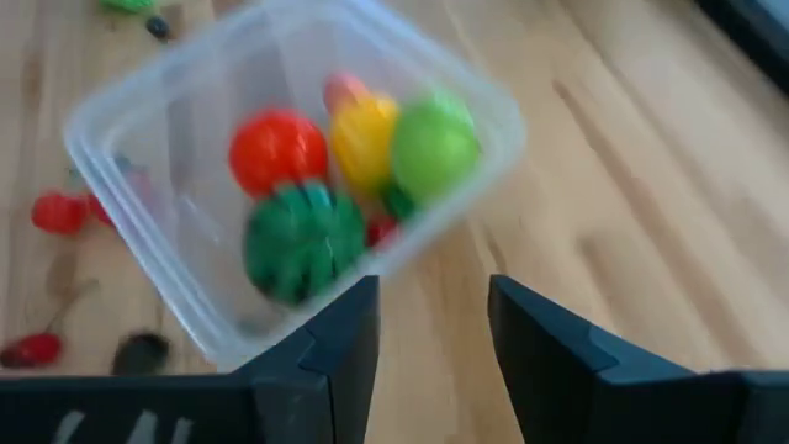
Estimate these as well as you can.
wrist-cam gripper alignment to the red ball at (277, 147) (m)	left: 0.077 and up: 0.019
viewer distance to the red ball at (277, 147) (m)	0.216
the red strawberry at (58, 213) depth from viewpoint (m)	0.228
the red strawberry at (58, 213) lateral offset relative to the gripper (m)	left: 0.208
